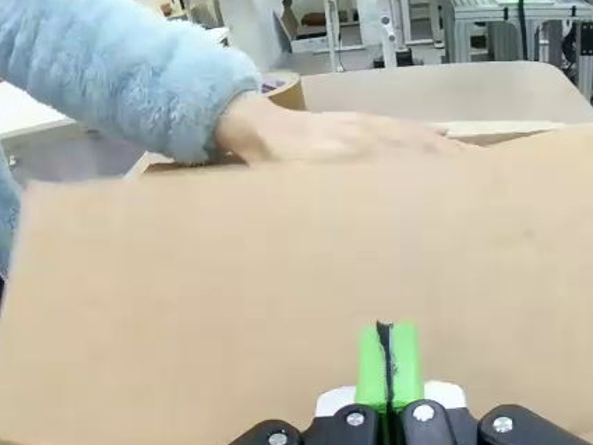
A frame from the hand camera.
Pixel (21, 430) is how far from the camera?
17.0 centimetres
how far pixel (246, 142) from pixel (148, 401)
21.1 centimetres
How far is pixel (533, 28) located from pixel (288, 155)?
196.6 centimetres
